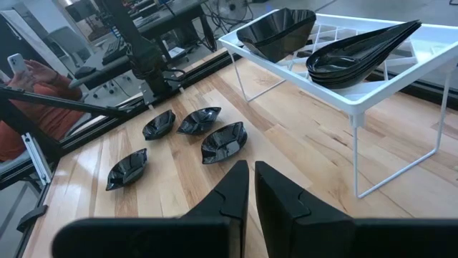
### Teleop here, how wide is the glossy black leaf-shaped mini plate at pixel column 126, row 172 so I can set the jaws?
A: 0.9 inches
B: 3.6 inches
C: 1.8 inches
B

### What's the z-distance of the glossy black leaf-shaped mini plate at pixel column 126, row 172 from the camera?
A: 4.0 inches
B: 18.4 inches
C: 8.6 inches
B

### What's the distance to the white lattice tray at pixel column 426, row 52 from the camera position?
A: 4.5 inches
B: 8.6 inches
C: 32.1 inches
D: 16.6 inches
B

